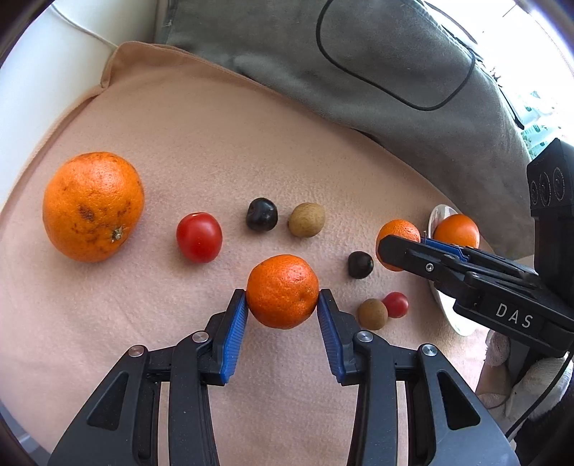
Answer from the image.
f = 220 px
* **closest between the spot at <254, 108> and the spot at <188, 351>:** spot at <188, 351>
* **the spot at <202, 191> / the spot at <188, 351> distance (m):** 0.125
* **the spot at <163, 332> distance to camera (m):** 0.119
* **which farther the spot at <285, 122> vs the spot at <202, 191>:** spot at <285, 122>
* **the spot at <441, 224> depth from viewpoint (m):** 0.225
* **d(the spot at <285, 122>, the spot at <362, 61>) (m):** 0.110
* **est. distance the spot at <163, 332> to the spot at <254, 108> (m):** 0.226
